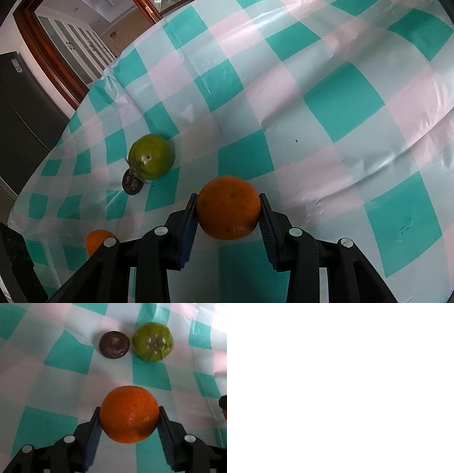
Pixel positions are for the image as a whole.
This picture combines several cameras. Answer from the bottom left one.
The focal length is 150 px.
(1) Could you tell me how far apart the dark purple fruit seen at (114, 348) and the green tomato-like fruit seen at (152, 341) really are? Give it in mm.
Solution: My estimate is 53 mm.
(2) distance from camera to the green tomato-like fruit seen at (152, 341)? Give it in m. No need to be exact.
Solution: Its depth is about 0.20 m.
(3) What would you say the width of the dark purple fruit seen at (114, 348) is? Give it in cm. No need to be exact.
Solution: Something like 4 cm.
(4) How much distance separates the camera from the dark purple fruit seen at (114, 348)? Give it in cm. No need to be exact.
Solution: Close to 19 cm.
